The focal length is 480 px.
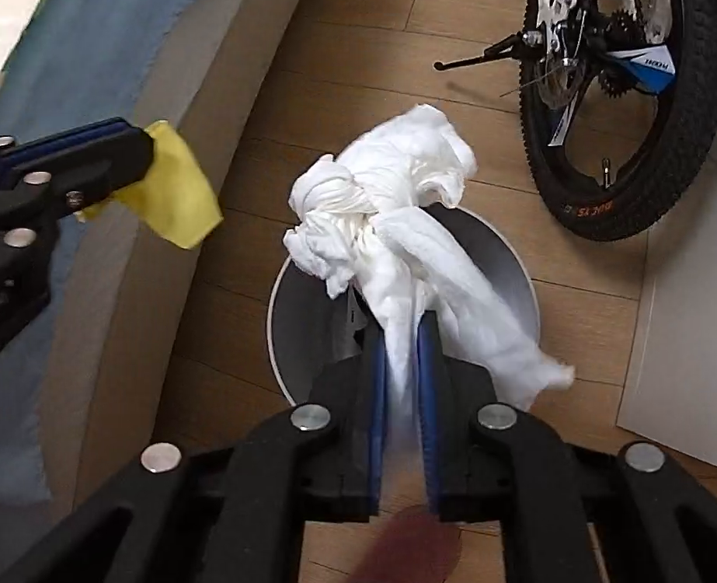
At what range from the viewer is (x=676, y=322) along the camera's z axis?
460 mm

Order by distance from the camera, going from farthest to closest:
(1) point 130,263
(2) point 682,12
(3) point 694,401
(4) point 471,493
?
(1) point 130,263, (3) point 694,401, (2) point 682,12, (4) point 471,493

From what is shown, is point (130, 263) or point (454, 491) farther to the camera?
point (130, 263)

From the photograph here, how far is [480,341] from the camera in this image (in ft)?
0.399

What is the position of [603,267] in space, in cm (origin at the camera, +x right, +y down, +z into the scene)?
(34.5, -2.5, 61.5)

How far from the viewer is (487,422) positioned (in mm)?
78

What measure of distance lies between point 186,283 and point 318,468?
22.00 inches

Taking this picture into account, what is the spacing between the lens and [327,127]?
2.382 ft

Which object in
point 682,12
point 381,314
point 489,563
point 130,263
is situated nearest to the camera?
point 381,314

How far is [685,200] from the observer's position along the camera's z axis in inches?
18.75

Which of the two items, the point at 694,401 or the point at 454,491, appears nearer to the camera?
the point at 454,491

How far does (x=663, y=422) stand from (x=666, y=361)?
74 millimetres

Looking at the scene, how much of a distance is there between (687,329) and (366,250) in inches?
18.36

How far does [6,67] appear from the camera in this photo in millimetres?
237

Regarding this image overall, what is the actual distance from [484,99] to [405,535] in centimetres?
65.6

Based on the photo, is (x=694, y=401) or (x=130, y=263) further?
(x=130, y=263)

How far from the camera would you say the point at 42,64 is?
274 mm

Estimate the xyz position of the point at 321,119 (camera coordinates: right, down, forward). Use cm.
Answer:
(-6.2, -27.2, 73.0)

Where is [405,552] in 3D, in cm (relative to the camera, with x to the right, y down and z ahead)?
(5.6, 36.5, 59.1)

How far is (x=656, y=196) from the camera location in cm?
35.2

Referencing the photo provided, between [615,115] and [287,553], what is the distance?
75.4 centimetres

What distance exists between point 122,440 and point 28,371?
0.199 metres

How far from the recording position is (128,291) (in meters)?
0.474
